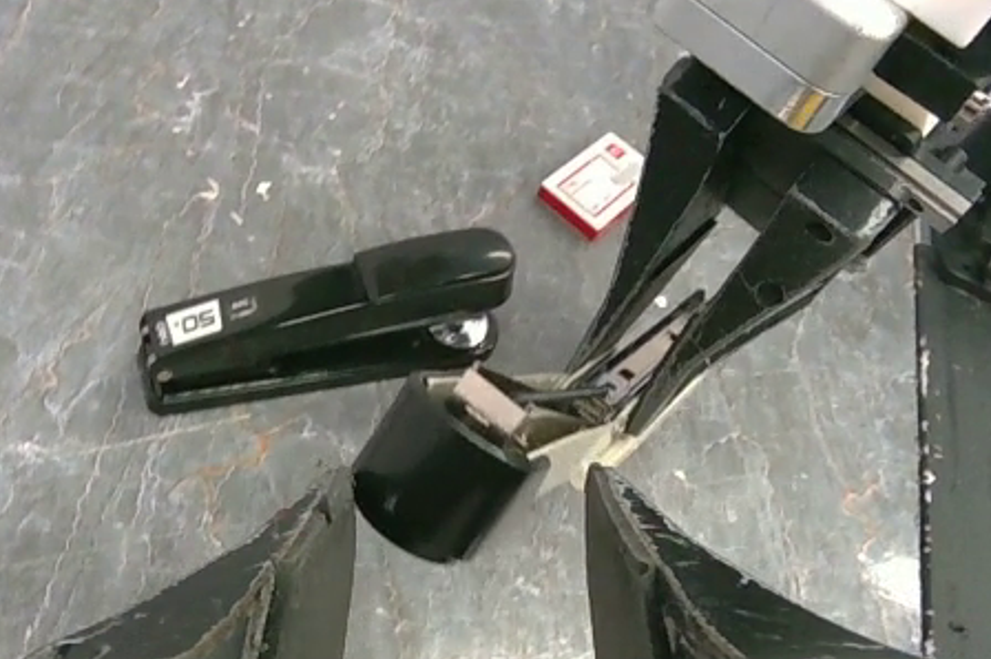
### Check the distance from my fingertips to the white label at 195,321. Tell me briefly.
My estimate: 201 millimetres.

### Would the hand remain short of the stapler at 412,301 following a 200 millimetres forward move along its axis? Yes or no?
No

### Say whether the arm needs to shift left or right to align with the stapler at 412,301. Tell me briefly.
Left, as far as I can tell.

